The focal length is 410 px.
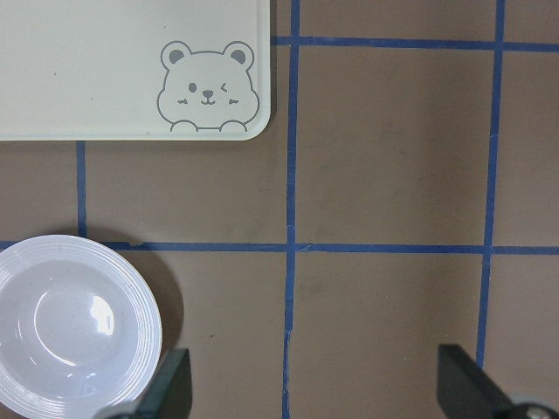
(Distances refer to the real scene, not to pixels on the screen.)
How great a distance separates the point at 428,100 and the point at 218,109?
9.57 inches

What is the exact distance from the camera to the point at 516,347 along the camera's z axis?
1.661ft

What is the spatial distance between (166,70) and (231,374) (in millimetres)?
371

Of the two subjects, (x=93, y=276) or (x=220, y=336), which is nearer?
(x=93, y=276)

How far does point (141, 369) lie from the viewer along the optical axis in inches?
18.42

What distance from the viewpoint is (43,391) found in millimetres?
471

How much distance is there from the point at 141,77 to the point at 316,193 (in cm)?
24.0

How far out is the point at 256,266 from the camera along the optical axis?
1.602ft

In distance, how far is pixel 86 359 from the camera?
48.5 cm

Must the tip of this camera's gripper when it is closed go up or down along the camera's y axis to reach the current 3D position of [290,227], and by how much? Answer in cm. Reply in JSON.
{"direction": "up", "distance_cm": 3.6}

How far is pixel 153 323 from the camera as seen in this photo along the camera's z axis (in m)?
0.459

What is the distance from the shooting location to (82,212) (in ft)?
1.565

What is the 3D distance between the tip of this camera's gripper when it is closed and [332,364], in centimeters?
37.2

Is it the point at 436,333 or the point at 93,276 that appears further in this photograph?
the point at 436,333

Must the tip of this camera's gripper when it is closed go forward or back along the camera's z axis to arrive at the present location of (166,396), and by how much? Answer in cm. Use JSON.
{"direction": "back", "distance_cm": 4.3}

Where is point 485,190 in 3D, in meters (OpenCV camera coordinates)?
(0.244, -0.023, 0.485)

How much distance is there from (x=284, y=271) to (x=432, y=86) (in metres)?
0.277

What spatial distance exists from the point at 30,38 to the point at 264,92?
0.269 metres

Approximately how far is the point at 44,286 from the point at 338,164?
1.213ft

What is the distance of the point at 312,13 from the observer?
46.0cm

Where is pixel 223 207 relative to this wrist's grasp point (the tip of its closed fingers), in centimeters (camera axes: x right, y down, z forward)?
(-8.1, -6.0, 32.0)

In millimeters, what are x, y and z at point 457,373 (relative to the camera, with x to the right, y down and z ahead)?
(56, 53, 130)

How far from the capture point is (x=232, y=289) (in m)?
0.491

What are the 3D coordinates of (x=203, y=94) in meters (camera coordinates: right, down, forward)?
(-0.088, -0.131, 0.464)
